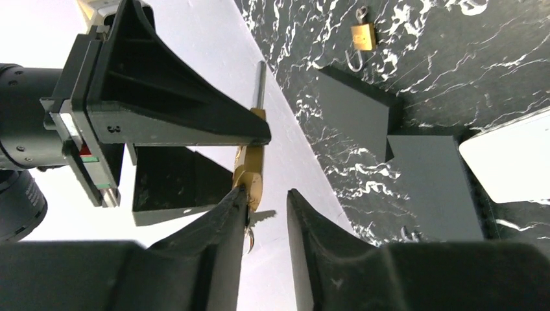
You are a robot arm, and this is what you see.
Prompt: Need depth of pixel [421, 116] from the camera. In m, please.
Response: 0.344 metres.

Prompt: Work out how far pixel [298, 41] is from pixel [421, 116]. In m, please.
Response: 0.281 metres.

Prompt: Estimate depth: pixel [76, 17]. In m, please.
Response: 0.651 metres.

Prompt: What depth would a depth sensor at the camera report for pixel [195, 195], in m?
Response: 0.186 metres.

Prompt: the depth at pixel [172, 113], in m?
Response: 0.133 metres.

